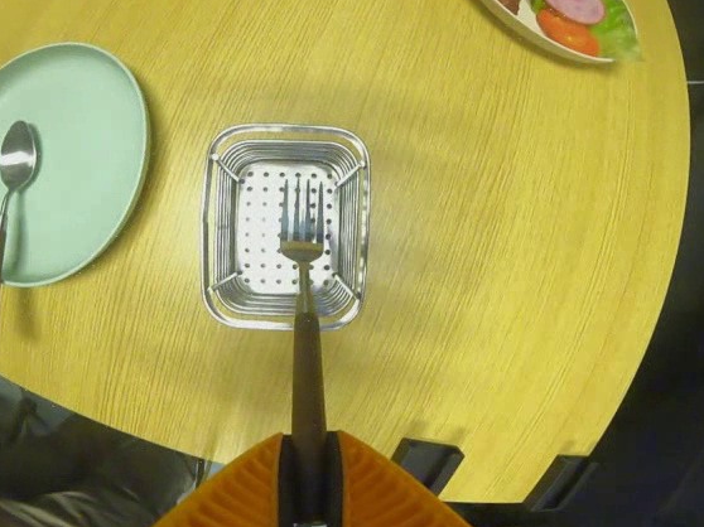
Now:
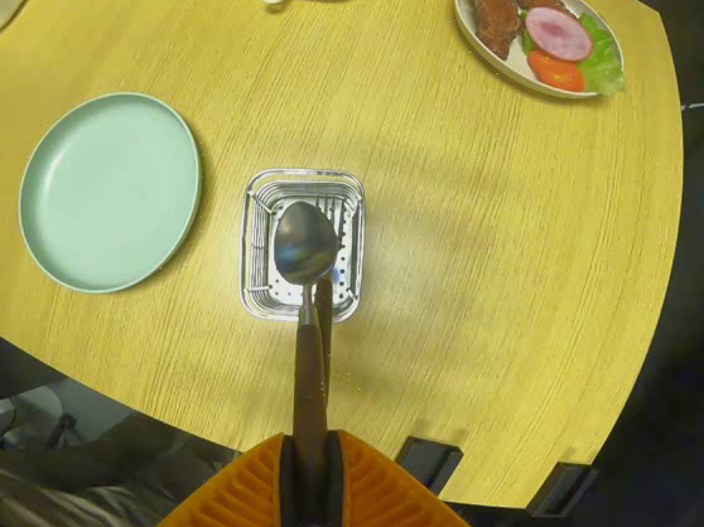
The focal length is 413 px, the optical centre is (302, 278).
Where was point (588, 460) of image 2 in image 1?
[586, 452]
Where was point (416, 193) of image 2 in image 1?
[415, 158]
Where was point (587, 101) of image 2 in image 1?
[600, 67]
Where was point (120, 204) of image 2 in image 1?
[55, 175]
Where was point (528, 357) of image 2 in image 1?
[534, 347]
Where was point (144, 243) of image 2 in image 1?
[84, 221]
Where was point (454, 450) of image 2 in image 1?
[454, 451]
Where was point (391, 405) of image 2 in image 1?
[388, 398]
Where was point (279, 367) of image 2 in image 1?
[252, 365]
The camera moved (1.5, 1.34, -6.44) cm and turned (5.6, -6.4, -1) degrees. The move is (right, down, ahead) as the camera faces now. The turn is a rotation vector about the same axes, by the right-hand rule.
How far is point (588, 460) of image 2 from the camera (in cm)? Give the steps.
Same point in image 1: (586, 452)
Lens distortion: too large to triangulate
Depth by eye ≈ 32.6 cm
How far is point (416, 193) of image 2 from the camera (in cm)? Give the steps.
Same point in image 1: (415, 158)
Lens distortion: too large to triangulate
Depth by eye ≈ 34.3 cm
